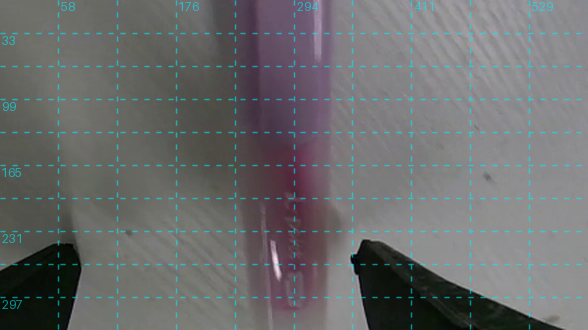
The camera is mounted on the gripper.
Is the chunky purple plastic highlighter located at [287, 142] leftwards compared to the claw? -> no
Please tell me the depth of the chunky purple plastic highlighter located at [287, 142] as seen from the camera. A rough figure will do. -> 5 inches
